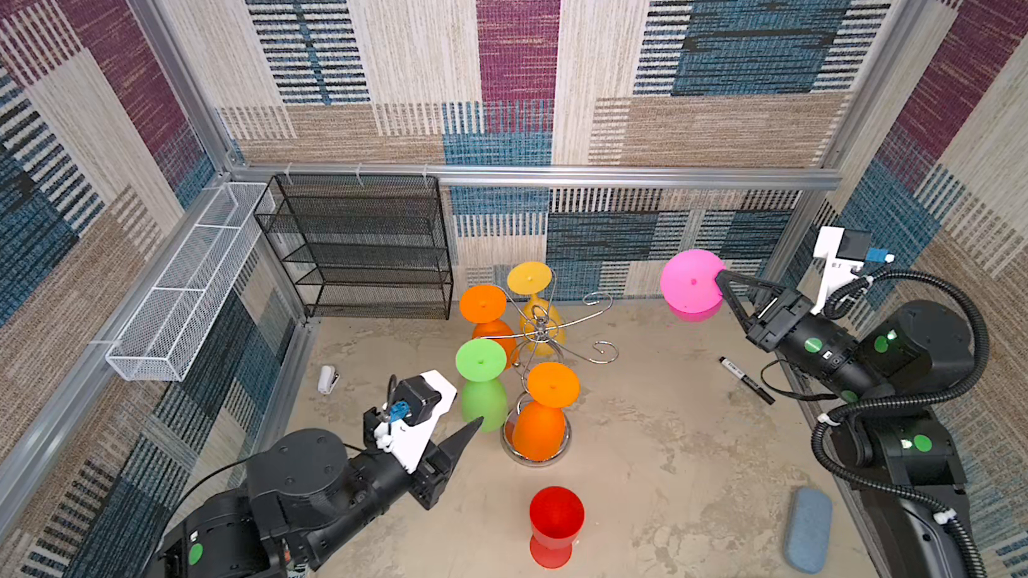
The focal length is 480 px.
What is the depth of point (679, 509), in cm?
90.8
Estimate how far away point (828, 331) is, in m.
0.493
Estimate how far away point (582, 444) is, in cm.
98.0
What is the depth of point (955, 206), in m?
0.713
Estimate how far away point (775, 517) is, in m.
0.885
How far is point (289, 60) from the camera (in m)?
0.809
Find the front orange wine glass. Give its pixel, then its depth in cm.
(539, 432), 73.0 cm
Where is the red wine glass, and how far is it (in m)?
(557, 513), 0.760 m
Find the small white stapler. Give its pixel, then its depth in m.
(328, 373), 1.056 m
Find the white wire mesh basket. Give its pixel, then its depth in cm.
(165, 334), 72.0 cm
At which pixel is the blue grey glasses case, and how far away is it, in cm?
(808, 525), 84.4 cm
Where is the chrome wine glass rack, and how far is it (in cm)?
(555, 460), 96.0 cm
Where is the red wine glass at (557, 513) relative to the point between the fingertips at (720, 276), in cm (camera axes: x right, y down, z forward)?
-17.5, 34.7, 19.5
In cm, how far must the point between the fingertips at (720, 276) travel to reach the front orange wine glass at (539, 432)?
33.9
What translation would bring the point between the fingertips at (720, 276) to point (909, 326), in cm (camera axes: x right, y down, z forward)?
9.2, 6.8, -15.7
